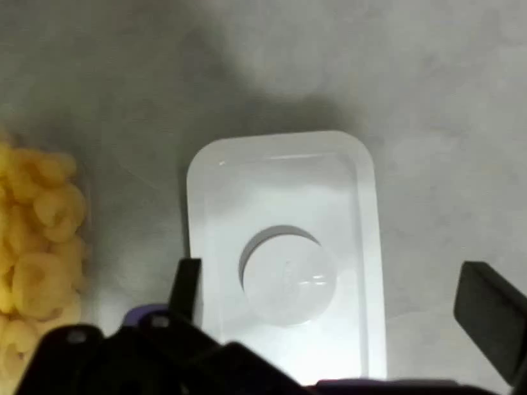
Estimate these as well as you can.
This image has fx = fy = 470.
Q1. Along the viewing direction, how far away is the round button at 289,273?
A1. 0.298 meters.

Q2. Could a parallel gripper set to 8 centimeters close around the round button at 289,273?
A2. Yes.

